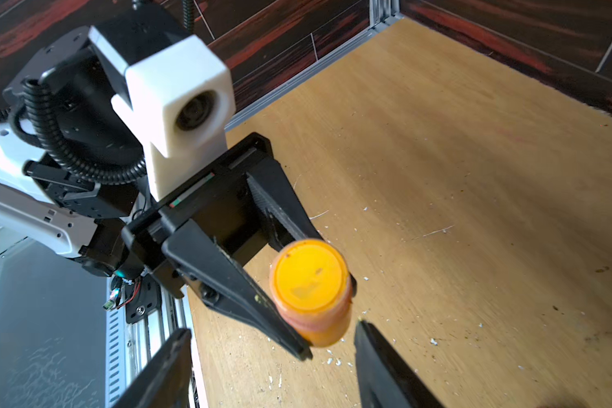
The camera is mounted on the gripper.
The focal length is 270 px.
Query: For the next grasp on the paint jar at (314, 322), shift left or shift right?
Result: right
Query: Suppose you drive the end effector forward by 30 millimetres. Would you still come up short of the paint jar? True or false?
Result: false
